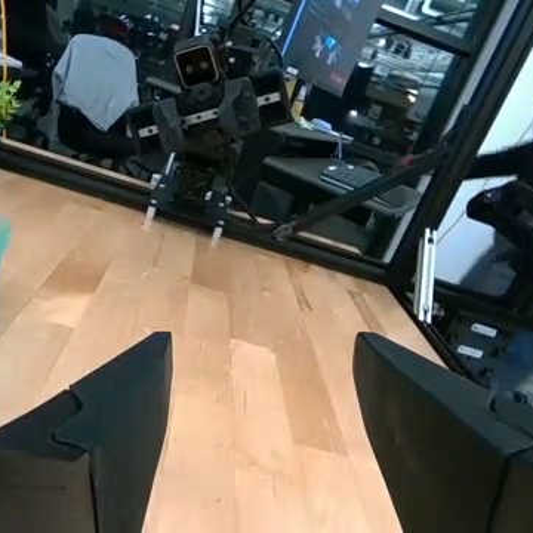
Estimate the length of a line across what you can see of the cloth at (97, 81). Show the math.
True span ≈ 51.5 cm
Edges: (79, 108), (122, 44)
Apparent span = √((122 − 79)² + (108 − 44)²) = 77 px
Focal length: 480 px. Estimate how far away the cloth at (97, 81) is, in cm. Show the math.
Distance = focal length × true span ÷ apparent span = 480 × 51.5 ÷ 77 = 321.0 cm
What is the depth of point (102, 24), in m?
3.28
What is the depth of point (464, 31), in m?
3.39
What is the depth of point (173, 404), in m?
0.36
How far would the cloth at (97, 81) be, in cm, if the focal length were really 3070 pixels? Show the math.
Distance = focal length × true span ÷ apparent span = 3070 × 51.5 ÷ 77 = 2053.3 cm
